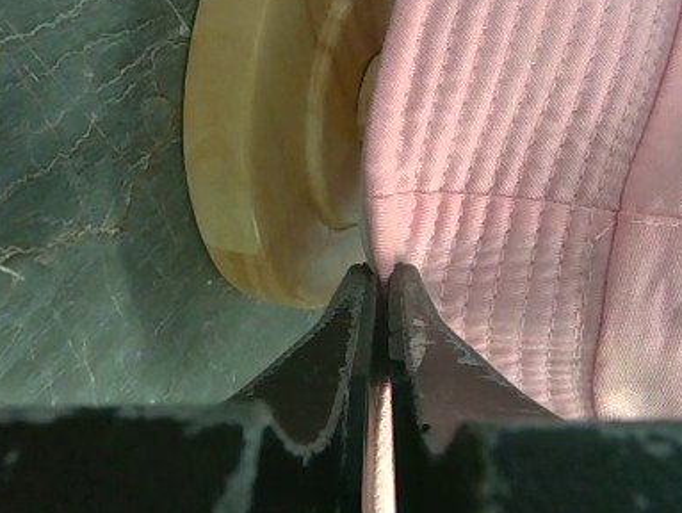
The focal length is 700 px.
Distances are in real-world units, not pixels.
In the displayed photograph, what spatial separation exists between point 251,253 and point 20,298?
0.219ft

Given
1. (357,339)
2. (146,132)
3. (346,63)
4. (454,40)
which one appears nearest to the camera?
(357,339)

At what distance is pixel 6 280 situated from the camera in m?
0.151

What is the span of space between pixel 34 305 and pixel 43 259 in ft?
0.034

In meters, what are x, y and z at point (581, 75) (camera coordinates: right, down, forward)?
(0.055, -0.042, 0.154)

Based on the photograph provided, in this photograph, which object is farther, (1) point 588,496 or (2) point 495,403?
(2) point 495,403

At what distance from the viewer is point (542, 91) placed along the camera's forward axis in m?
0.151

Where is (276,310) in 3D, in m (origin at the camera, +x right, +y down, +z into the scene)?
(-0.024, 0.020, 0.273)

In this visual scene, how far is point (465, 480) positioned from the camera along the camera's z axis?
35 mm

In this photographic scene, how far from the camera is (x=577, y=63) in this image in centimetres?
15.3

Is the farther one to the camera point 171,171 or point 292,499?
point 171,171

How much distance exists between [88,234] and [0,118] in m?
0.038

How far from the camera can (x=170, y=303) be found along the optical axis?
0.678 ft

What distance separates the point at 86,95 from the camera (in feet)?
0.519

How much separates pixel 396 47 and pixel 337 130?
8.3cm

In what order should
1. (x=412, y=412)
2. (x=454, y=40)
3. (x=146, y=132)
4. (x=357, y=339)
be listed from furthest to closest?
(x=146, y=132) → (x=454, y=40) → (x=357, y=339) → (x=412, y=412)

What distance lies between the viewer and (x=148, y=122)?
180mm

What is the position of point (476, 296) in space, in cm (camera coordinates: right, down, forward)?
(3.0, 0.9, 15.6)

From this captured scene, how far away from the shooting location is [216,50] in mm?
181

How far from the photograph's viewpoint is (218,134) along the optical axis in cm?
18.7

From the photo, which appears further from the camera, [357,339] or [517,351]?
[517,351]

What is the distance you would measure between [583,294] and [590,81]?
1.95 inches
